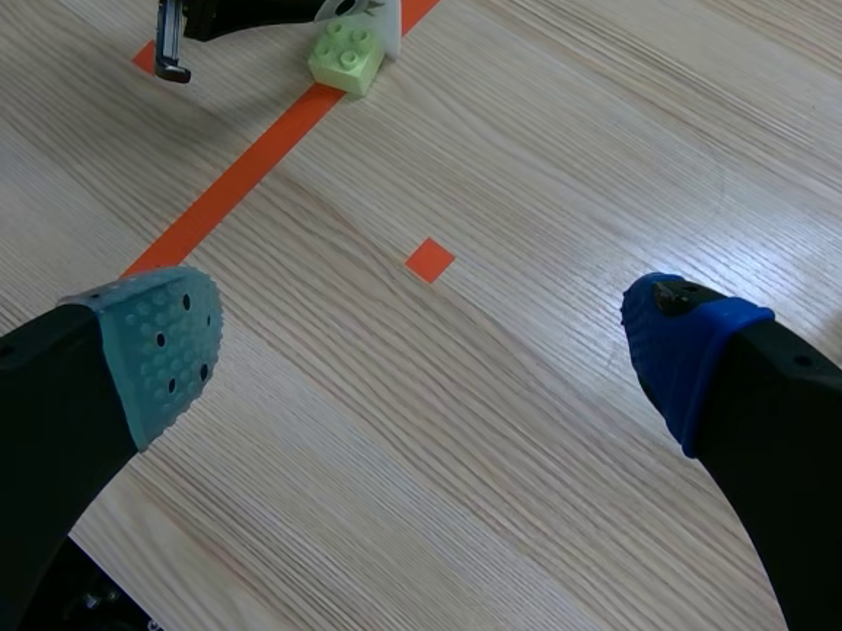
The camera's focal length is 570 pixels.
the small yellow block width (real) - 3.7 cm
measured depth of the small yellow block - 32.1 cm
